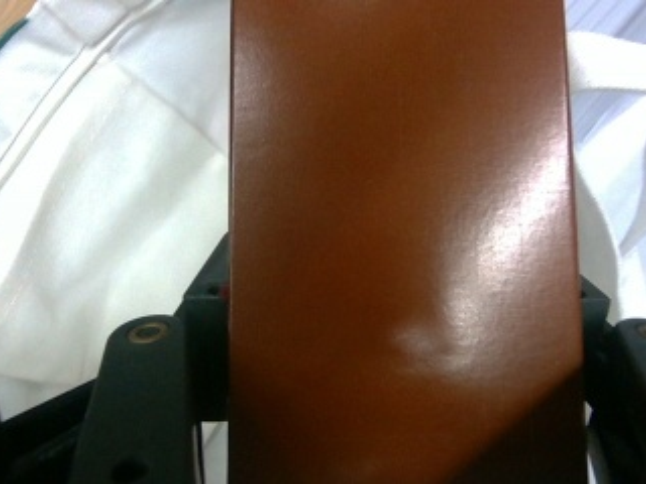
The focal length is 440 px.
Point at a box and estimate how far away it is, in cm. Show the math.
Pixel: (402, 232)
Edges: (233, 242), (576, 242)
Size in the image = 576 - 233 = 343 px
Real size: about 5.6 cm
Depth = focal length * real size / size in the image = 440 * 5.6 / 343 = 7.2 cm
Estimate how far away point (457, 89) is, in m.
0.073
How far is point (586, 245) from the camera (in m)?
0.172
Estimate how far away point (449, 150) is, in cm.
7.3
